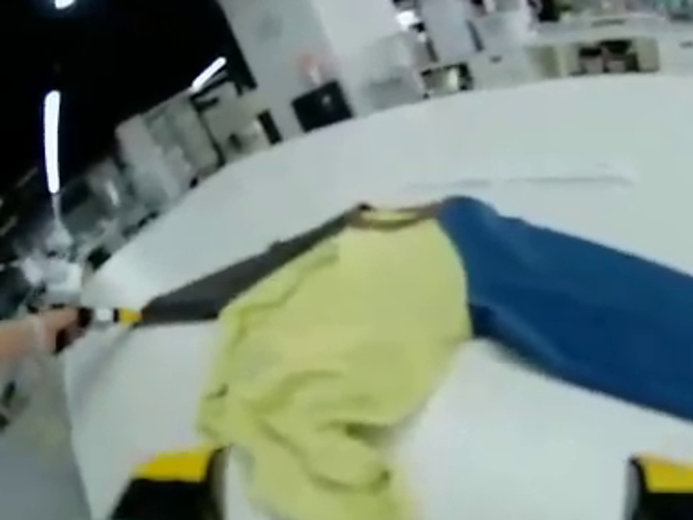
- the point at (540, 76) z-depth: 78.7 in.
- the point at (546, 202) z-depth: 13.6 in.
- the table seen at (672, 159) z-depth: 12.0 in.
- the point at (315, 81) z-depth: 105.8 in.
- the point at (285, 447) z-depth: 8.2 in.
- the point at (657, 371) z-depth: 6.0 in.
